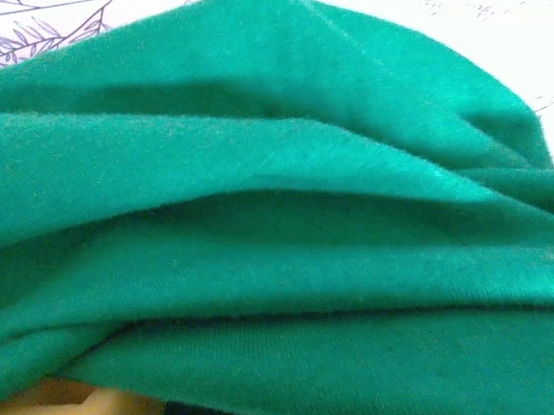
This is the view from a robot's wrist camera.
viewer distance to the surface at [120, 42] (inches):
3.8
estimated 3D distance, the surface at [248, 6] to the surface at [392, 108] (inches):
2.0
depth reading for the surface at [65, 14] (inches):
4.9
